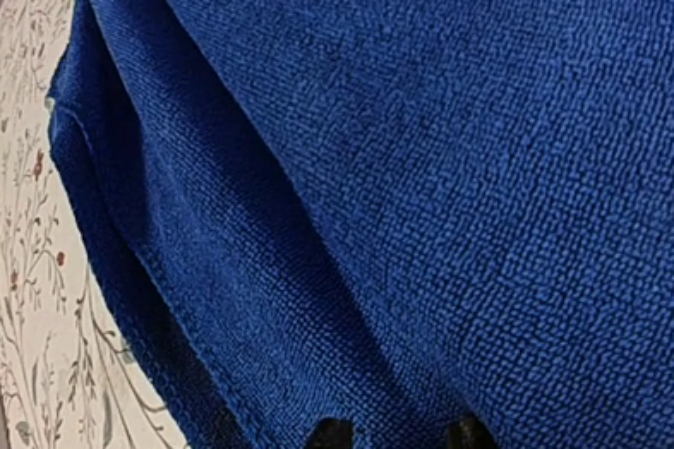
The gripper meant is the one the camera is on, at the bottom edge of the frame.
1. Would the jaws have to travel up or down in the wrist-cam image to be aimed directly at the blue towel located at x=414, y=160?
Up
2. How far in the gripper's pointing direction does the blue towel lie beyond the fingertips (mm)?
34 mm
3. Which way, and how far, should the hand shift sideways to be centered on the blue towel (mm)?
Right by 3 mm
